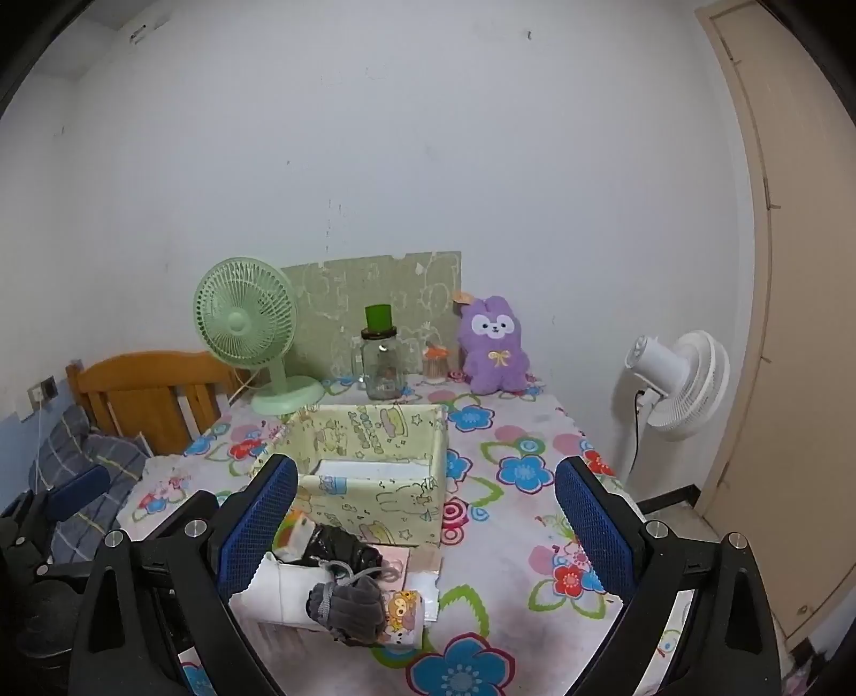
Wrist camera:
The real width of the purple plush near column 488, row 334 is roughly 12.2 cm.
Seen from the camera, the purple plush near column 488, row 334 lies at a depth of 66.8 cm.
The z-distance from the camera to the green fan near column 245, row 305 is 50.9 cm.
